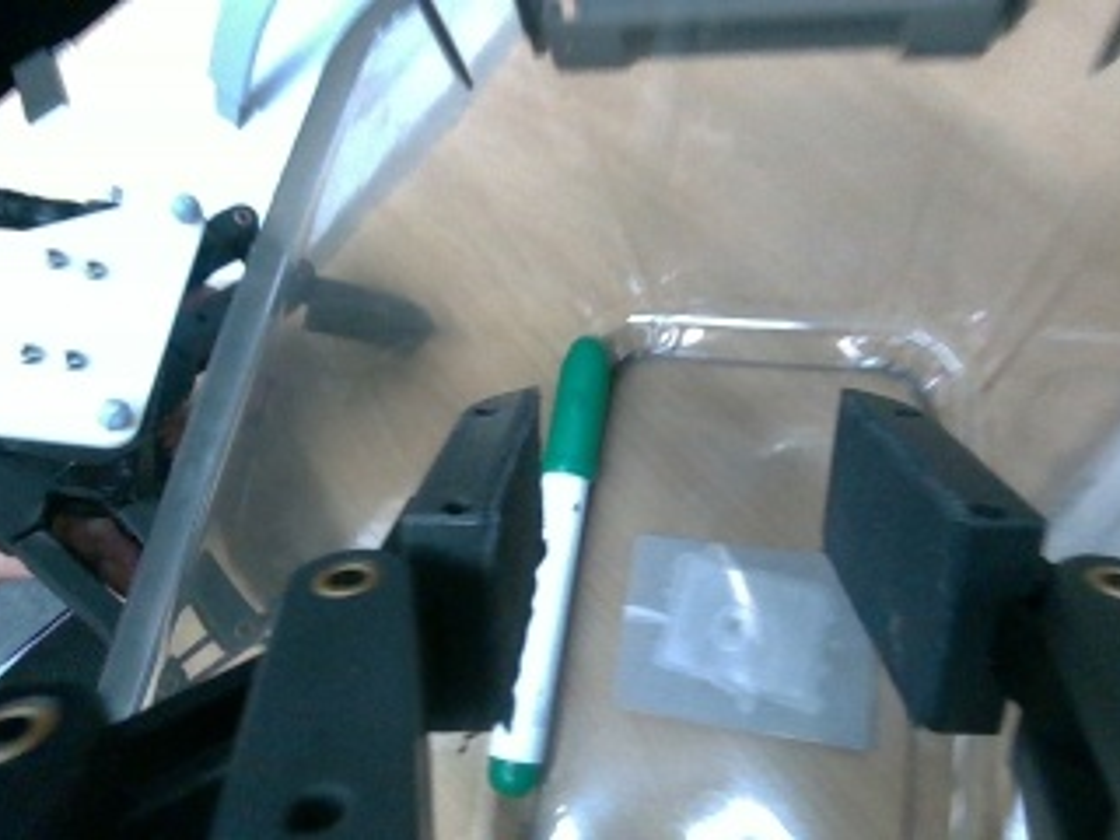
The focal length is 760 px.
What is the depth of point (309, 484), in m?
0.272
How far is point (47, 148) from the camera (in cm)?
36.8
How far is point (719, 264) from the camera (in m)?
0.262
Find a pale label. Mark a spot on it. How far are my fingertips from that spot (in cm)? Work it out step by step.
Where the fingertips would meet: pixel (671, 463), depth: about 11.2 cm
Pale label: pixel (747, 642), depth: about 22.0 cm
Forward = object depth - fingertip depth = 22.0 - 11.2 = 10.8 cm
Right of the fingertips: about 3.0 cm
Down from the fingertips: about 5.8 cm
Total distance = sqrt(forward^2 + right^2 + down^2) = sqrt(10.8^2 + 3.0^2 + 5.8^2) = 12.6 cm
